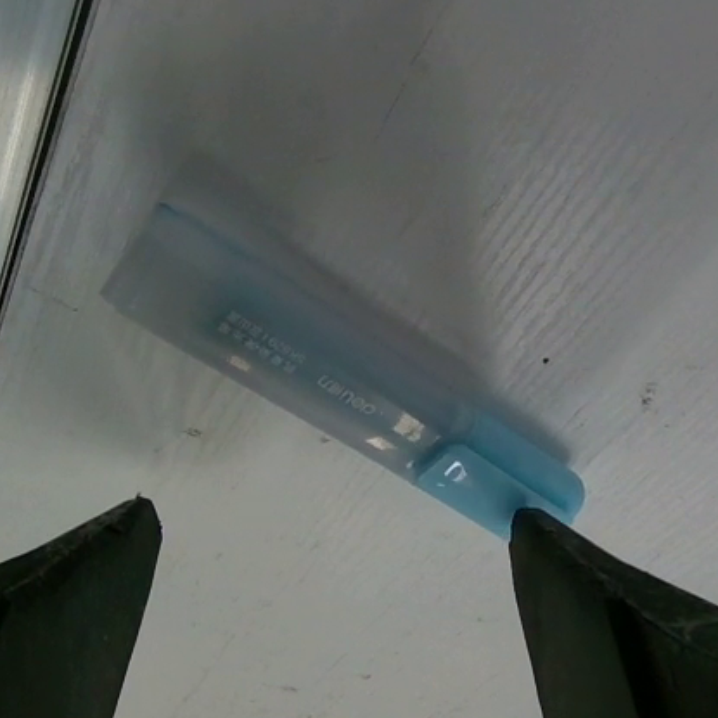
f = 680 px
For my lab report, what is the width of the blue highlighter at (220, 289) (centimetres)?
Around 2.5 cm
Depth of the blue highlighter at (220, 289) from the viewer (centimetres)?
Around 12.4 cm
